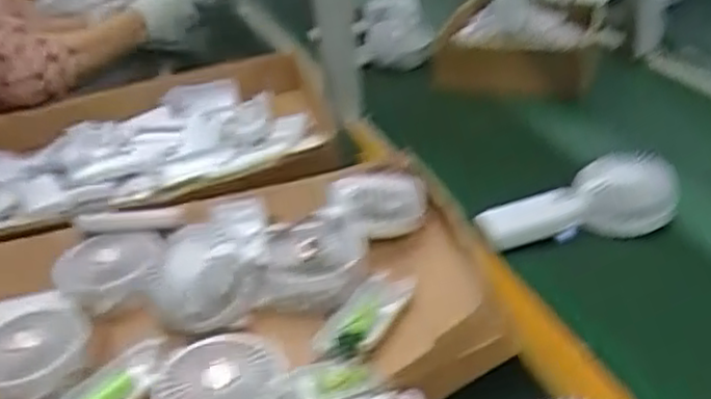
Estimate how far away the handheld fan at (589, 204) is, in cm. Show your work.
Edges: (473, 218), (679, 196)
Physical span ≈ 19.7 cm
Apparent span = sqrt((679 - 473)^2 + (218 - 196)^2) = 207 px
Focal length ≈ 750 px
Depth = focal length * physical span / apparent span = 750 * 19.7 / 207 = 71.4 cm
